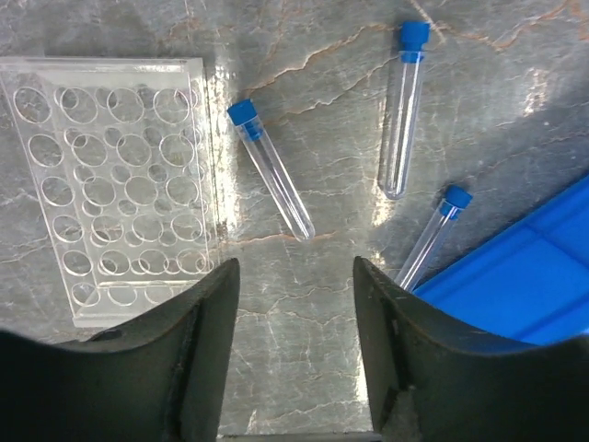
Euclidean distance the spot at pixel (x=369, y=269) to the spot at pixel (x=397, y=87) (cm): 10.4
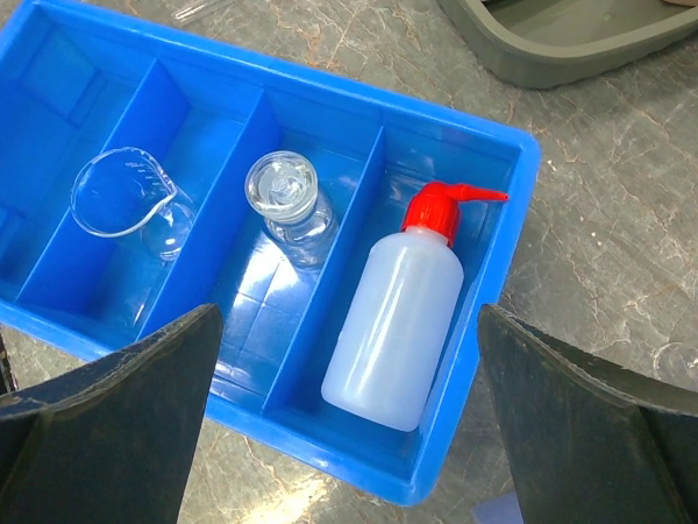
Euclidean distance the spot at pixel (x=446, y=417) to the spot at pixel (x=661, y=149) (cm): 26.4
